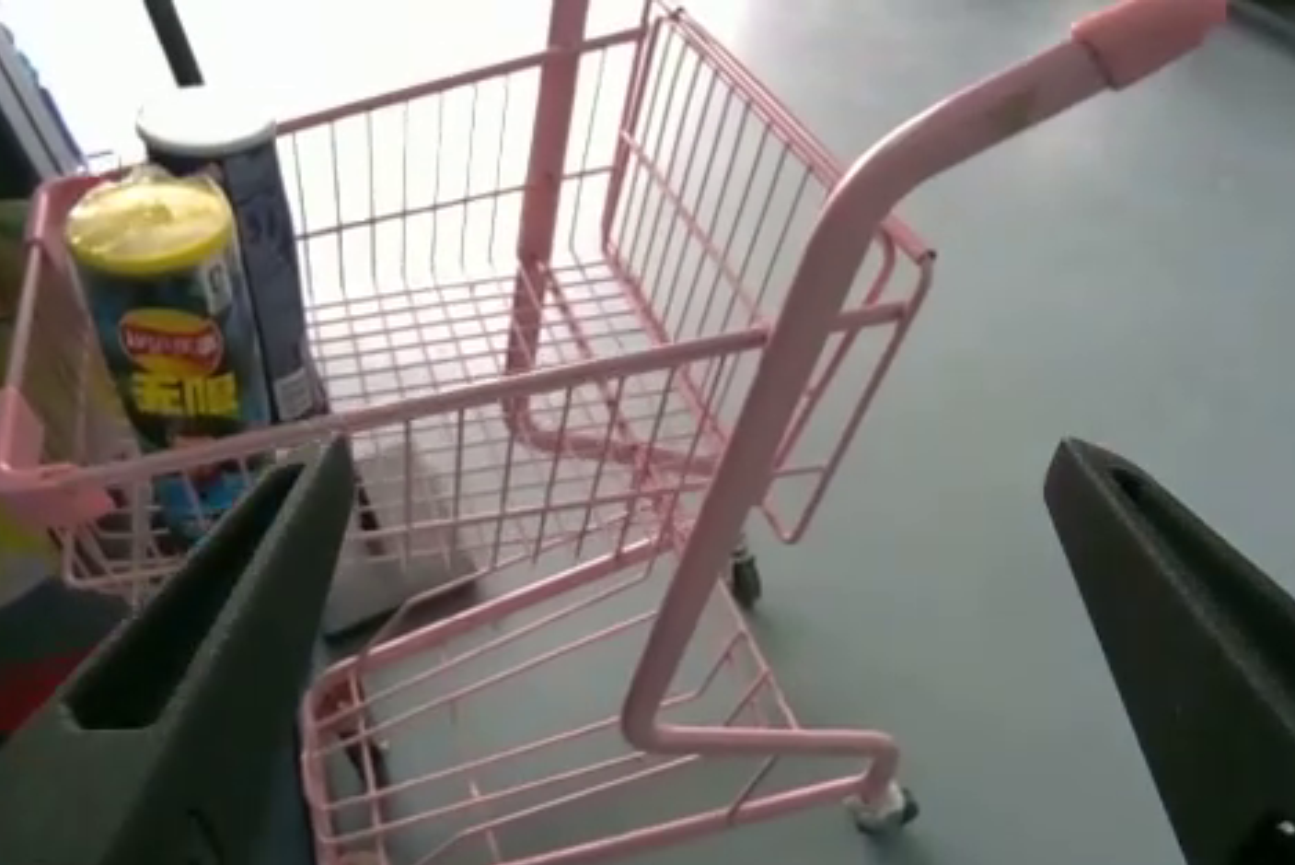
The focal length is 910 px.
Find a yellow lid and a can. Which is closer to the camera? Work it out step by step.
Yellow lid: pixel (147, 225), depth ≈ 38.9 cm
Can: pixel (208, 128), depth ≈ 47.0 cm
Compare the depths: 38.9 < 47.0
Closer to the camera: yellow lid
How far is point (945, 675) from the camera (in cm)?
117.9
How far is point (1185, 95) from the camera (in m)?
2.192
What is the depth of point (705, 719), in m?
1.132
